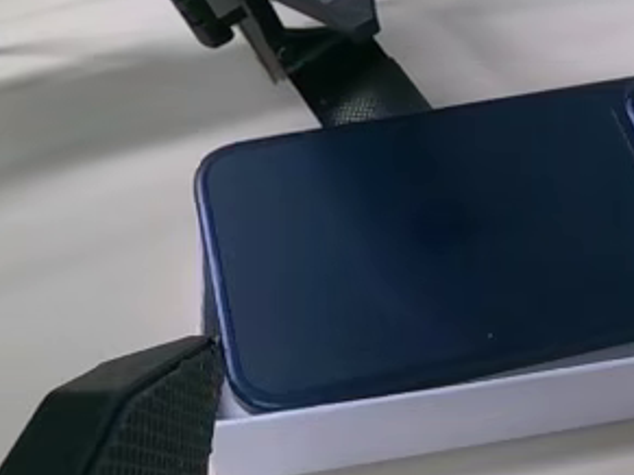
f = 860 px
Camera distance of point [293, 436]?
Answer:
0.182m.
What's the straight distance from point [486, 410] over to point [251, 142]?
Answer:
0.092m.
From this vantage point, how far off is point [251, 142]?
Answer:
0.226m.
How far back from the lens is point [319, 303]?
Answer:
0.196m.
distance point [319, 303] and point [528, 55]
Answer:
0.183m.
